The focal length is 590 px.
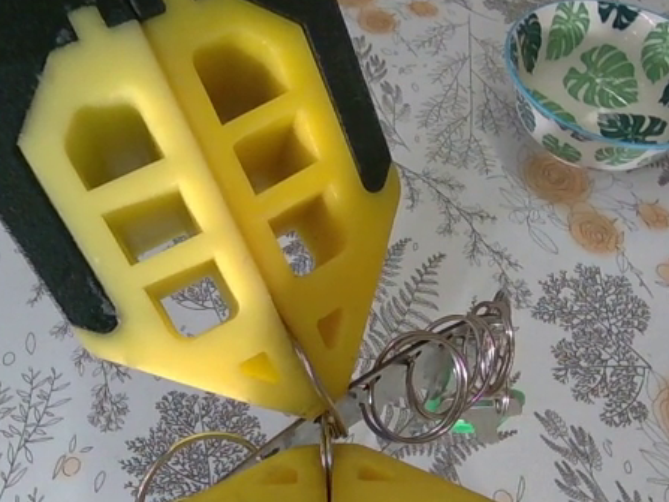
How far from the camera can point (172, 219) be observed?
8.3cm

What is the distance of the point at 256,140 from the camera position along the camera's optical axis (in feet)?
0.26

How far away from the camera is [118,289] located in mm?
75

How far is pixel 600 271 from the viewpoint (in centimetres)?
30.8

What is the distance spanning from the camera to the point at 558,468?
250mm

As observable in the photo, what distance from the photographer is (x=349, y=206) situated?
0.279 feet

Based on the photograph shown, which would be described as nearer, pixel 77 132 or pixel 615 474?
pixel 77 132

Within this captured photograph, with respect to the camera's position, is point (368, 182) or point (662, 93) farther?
point (662, 93)

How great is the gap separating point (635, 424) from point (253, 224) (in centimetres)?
24.7

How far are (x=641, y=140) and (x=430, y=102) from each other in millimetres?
127

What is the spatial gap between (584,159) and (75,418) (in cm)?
28.3

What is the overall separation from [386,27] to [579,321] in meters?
0.25

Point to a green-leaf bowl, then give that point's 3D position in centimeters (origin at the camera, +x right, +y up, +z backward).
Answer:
(618, 81), at (17.8, 10.6, -36.8)

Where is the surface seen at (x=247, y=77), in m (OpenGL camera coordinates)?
(-0.012, 0.025, -0.082)

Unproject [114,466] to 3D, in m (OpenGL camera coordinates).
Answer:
(-0.092, -0.090, -0.241)

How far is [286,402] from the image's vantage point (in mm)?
87

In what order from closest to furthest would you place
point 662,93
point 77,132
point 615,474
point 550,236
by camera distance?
point 77,132 → point 615,474 → point 550,236 → point 662,93

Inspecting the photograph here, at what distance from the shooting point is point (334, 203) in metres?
0.09
